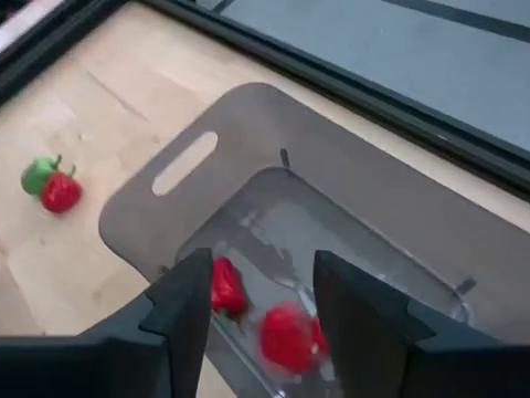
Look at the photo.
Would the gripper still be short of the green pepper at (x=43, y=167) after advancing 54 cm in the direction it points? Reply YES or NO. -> NO
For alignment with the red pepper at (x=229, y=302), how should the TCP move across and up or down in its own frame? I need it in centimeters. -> left 1.3 cm / down 8.4 cm
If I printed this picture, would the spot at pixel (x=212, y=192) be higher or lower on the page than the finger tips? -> higher
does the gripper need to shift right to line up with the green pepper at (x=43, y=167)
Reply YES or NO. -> NO
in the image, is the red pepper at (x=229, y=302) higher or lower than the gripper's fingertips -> lower
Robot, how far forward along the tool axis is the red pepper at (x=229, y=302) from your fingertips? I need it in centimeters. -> 9.4 cm
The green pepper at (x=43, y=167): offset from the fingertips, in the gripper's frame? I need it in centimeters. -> left 18.8 cm / down 3.2 cm / forward 22.6 cm
